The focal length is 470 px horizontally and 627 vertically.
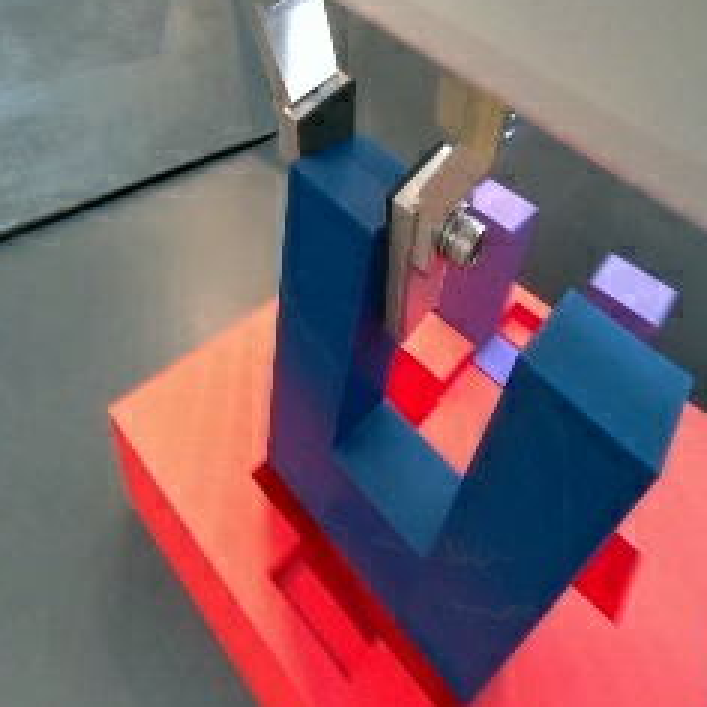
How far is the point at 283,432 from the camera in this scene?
0.174m

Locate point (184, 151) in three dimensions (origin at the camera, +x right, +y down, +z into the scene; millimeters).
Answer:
(-162, -145, 443)

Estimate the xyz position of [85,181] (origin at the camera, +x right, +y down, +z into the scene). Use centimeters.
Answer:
(-22.6, -10.9, 38.6)

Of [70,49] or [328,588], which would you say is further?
[70,49]

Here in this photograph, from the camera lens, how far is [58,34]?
0.389 meters

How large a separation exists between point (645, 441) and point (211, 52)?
0.497 m

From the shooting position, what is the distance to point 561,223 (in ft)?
1.173

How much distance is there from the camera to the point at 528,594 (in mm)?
120

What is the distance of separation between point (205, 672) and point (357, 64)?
38.8 centimetres

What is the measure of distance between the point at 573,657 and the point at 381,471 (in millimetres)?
89

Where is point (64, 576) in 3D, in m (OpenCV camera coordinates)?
(-0.137, 0.079, 0.214)

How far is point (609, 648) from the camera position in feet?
0.570

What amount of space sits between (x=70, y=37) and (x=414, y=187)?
420 mm

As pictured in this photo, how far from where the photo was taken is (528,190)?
369mm

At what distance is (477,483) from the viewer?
0.392ft

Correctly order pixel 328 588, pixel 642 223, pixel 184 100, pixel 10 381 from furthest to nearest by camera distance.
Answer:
pixel 184 100 → pixel 642 223 → pixel 10 381 → pixel 328 588

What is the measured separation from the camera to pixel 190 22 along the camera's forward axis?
1.527ft

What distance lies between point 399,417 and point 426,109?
0.291 metres

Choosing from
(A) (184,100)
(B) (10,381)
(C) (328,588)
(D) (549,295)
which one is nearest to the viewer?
(C) (328,588)

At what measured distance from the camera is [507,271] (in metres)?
0.250

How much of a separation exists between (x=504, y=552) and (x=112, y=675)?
0.172 meters

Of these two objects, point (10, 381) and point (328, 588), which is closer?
point (328, 588)
